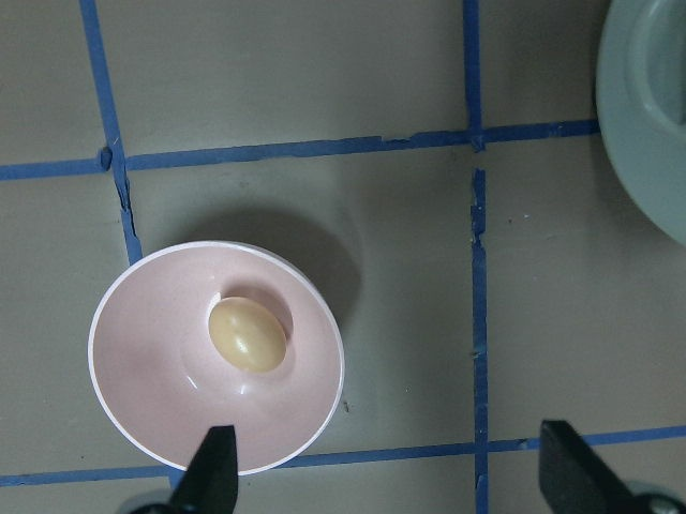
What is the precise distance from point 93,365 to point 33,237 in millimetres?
116

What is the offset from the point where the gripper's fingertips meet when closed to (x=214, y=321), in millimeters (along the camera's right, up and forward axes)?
(-98, 16, 166)

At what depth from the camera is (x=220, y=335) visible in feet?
1.066

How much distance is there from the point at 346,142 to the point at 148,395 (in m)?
0.210

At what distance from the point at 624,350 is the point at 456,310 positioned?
0.431 feet

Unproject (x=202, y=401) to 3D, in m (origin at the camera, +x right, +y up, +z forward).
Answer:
(-0.102, -0.101, 0.353)

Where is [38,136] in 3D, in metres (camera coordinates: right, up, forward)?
(-0.203, 0.081, 0.326)

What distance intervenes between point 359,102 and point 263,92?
0.206 ft

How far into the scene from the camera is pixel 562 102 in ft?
1.065

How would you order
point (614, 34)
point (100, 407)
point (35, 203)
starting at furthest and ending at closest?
point (100, 407) > point (35, 203) > point (614, 34)

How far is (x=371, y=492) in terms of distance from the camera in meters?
0.397

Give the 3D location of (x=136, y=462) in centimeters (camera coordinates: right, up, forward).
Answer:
(-16.4, -15.9, 38.8)

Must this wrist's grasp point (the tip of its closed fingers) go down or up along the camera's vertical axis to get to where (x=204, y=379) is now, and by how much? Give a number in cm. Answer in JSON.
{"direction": "down", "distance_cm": 3.0}

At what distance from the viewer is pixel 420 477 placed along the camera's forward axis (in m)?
0.394

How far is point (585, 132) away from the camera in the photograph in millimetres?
328

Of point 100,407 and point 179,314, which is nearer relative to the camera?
point 179,314

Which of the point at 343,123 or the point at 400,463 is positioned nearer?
the point at 343,123

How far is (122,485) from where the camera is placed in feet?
1.291

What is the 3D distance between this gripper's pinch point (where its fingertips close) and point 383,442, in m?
0.242

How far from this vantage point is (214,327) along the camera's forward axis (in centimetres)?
32.6

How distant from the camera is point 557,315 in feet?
1.186

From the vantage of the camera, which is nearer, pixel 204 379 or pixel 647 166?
pixel 647 166

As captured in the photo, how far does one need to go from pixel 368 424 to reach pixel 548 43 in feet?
0.969

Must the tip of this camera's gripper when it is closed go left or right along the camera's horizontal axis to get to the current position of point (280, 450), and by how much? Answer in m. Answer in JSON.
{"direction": "left", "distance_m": 0.054}

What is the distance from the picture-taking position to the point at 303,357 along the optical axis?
35.1cm

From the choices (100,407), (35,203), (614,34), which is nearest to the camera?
(614,34)

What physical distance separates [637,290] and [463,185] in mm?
150
